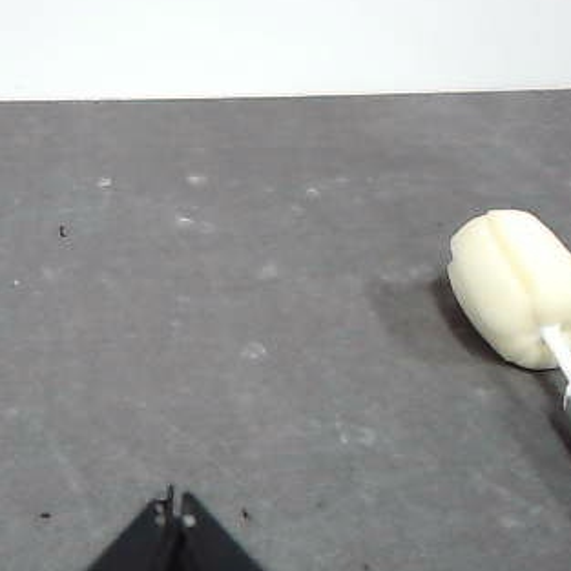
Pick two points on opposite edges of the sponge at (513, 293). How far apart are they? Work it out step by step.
Actual span: about 5.2 cm
Opposite edges: (473, 324), (569, 251)
Apparent span = sqrt((569 - 473)^2 + (324 - 251)^2) = 121 px
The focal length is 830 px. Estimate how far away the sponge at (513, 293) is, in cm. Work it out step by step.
Distance = focal length * actual span / apparent span = 830 * 5.2 / 121 = 35.7 cm
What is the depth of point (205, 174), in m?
0.580
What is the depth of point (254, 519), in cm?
29.6
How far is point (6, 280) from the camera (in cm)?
44.5
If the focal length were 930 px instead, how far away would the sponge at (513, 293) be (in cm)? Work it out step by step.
Distance = focal length * actual span / apparent span = 930 * 5.2 / 121 = 40.0 cm
